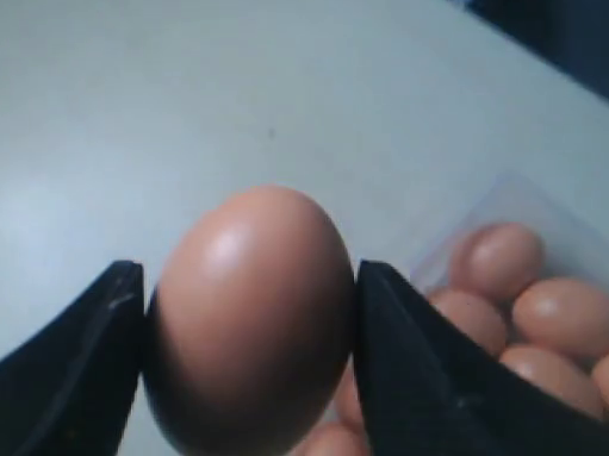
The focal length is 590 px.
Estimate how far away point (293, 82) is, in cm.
47.7
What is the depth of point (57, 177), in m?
0.456
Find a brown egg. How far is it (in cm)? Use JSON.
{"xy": [253, 307], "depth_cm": 9.9}
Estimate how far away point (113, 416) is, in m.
0.097
